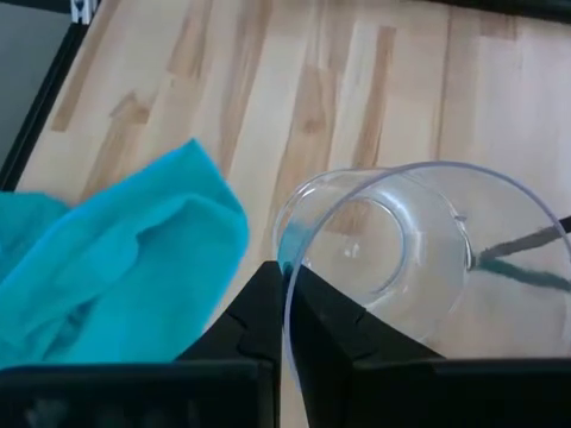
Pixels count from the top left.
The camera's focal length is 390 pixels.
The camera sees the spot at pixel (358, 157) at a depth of 36.7 centimetres.
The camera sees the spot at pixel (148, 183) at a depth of 32.5 centimetres.
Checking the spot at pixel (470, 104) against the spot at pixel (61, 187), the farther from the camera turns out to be the spot at pixel (470, 104).
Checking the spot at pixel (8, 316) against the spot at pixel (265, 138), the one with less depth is the spot at pixel (8, 316).
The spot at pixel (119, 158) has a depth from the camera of 35.0 centimetres.
